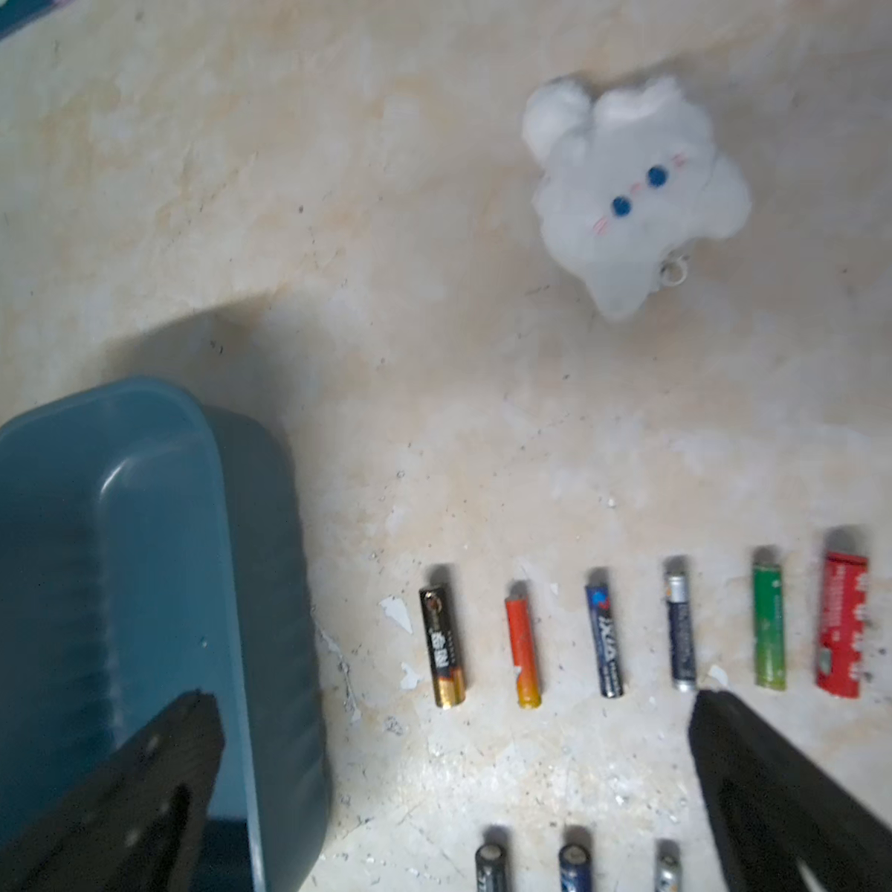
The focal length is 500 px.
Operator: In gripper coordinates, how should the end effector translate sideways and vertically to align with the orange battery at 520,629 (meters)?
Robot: right by 0.033 m / down by 0.080 m
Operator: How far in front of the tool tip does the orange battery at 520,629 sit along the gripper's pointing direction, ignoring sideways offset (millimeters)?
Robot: about 100 mm
